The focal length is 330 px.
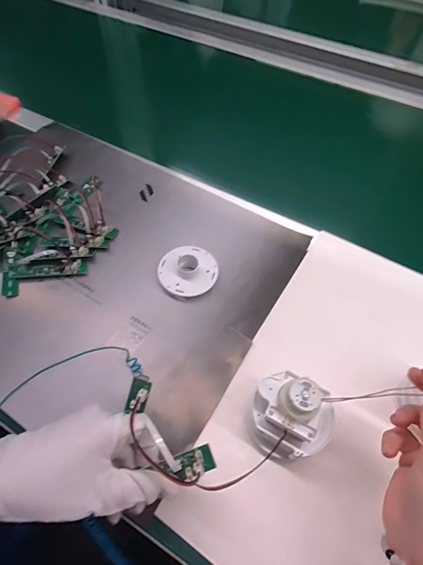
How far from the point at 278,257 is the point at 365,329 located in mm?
136

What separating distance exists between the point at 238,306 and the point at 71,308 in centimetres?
19.1

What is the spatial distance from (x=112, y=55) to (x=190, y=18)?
275mm

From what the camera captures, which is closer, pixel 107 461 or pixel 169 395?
pixel 107 461

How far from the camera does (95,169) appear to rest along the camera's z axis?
0.50m

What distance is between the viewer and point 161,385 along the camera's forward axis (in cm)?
32.3

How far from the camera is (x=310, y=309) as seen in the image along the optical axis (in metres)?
0.39

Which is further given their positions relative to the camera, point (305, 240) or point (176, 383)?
point (305, 240)

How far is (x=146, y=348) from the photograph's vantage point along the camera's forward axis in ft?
1.14

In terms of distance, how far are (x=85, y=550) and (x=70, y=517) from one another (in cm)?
29.3

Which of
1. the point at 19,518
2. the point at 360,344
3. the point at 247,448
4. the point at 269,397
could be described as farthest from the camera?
the point at 360,344

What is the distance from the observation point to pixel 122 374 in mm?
324

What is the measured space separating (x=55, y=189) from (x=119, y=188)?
0.09 meters

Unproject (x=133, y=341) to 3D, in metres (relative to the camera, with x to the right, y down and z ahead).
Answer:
(-0.085, 0.064, 0.351)

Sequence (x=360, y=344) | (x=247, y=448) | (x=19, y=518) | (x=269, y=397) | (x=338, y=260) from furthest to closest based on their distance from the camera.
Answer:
1. (x=338, y=260)
2. (x=360, y=344)
3. (x=247, y=448)
4. (x=269, y=397)
5. (x=19, y=518)

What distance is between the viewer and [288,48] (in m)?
1.09

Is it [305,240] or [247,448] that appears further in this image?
[305,240]

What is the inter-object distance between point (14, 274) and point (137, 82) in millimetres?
1035

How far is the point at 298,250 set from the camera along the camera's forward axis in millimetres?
426

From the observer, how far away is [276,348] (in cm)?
36.0

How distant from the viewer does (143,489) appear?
0.743ft

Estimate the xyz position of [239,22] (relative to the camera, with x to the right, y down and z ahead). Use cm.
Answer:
(9.6, -87.8, 112.7)

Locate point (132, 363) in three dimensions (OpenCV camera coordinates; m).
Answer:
(-0.080, 0.083, 0.331)
